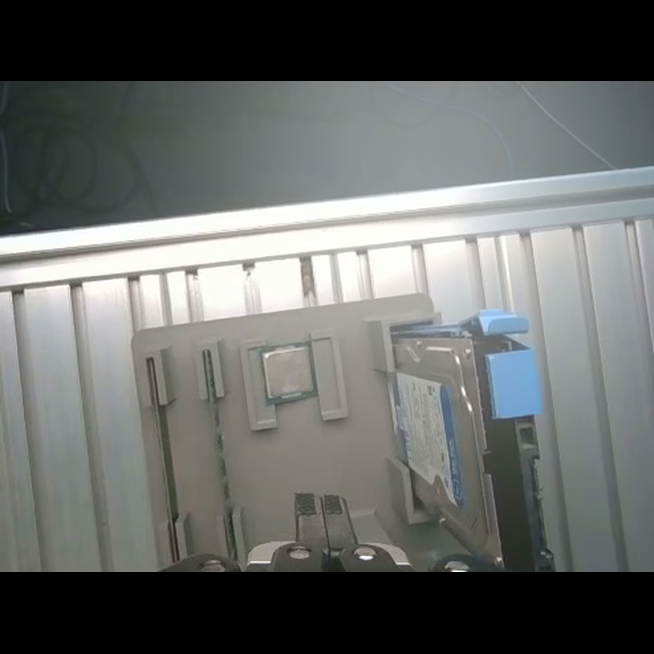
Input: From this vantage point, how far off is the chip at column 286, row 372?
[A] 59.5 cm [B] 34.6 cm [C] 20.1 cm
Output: B
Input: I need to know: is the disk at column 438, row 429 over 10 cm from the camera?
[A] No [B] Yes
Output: B
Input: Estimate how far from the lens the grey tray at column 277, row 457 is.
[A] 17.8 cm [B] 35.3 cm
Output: B
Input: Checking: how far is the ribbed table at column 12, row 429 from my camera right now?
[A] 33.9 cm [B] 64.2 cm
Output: A
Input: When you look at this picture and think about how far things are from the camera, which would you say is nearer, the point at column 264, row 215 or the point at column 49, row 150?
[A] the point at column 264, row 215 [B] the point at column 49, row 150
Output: A
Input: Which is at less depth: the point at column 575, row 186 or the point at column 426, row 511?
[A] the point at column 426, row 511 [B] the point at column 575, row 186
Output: A
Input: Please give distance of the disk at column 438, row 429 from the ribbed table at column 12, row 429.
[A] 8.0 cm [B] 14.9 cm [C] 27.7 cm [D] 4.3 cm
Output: C
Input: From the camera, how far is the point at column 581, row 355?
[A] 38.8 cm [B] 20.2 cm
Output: A
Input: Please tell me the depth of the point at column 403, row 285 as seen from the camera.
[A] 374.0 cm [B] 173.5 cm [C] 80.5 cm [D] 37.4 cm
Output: D
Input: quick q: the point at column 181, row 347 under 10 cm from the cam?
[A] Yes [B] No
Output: B
